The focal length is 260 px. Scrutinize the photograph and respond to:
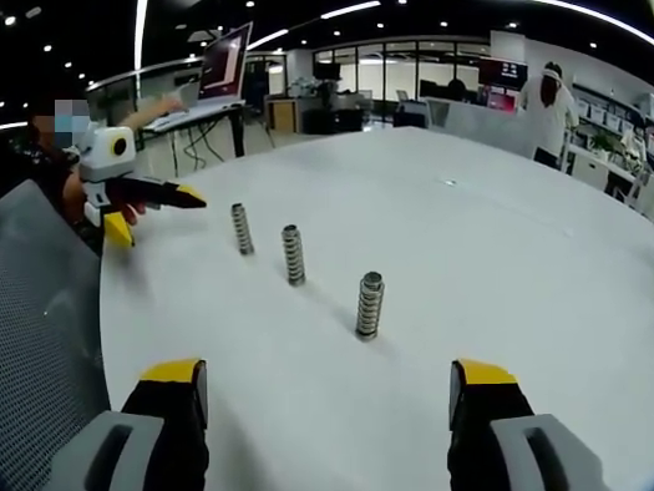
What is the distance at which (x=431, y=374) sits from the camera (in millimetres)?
159

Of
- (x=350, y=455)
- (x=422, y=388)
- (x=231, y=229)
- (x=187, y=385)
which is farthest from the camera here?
(x=231, y=229)

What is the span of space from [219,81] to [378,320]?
82.7cm

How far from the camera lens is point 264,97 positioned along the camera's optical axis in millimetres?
5075

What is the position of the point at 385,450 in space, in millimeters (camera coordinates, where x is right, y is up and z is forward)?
(35, -119, 117)

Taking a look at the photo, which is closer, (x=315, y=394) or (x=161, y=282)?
(x=315, y=394)

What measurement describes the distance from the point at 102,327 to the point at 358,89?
252.81 inches

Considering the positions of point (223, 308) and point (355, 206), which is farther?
point (355, 206)

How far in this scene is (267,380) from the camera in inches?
6.36

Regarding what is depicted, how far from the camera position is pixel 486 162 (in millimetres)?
647

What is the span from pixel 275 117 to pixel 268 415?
5572 mm

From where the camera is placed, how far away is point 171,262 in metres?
0.282

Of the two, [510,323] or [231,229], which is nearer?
[510,323]

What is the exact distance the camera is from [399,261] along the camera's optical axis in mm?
272

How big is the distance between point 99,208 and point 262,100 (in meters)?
6.012

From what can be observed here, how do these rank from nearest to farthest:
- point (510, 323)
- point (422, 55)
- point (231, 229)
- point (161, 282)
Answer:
1. point (510, 323)
2. point (161, 282)
3. point (231, 229)
4. point (422, 55)

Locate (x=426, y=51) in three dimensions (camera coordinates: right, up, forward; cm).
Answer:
(211.3, 405.0, 413.2)

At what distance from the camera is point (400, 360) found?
0.172 meters

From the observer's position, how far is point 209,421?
0.430 ft

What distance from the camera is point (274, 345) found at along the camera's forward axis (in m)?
0.187

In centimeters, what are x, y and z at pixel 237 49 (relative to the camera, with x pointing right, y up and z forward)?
(-25.2, 57.0, 57.5)

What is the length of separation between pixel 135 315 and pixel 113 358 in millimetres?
54

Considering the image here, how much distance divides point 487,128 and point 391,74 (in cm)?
513.3
